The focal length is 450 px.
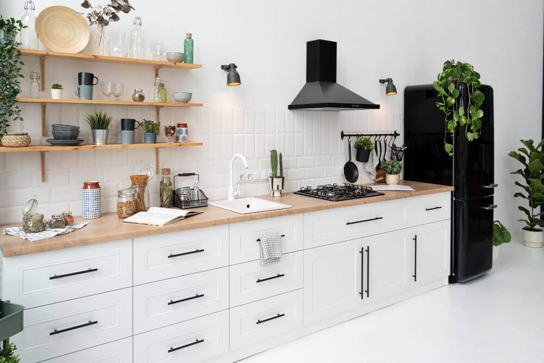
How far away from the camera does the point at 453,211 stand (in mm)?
4141

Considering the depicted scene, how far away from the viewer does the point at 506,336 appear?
10.4ft

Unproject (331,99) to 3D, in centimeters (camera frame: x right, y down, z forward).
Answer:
(45, -63, 344)

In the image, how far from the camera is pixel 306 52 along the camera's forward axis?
380cm

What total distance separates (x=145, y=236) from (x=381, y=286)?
2016 millimetres

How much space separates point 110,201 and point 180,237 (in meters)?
0.68

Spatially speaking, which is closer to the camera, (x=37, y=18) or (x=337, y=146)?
(x=37, y=18)

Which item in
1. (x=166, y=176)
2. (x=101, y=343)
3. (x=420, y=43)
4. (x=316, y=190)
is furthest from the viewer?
(x=420, y=43)

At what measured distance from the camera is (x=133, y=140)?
109 inches

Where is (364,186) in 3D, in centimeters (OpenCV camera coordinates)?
(84, 4, 408)

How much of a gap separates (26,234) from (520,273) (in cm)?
446

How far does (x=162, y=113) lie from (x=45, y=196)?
90cm

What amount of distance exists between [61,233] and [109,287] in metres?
0.36

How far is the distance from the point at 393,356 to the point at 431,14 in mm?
3558

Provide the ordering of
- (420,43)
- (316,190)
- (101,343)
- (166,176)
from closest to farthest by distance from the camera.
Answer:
(101,343) < (166,176) < (316,190) < (420,43)

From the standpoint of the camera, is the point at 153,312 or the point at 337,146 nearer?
the point at 153,312

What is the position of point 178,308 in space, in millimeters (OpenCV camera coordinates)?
(-527, 715, 2514)

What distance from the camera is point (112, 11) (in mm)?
2598

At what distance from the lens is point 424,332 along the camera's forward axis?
3.21 m

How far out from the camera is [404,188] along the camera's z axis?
392cm

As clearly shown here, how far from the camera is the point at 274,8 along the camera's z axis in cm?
359

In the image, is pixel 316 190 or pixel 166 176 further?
pixel 316 190

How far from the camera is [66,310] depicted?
2.16 metres
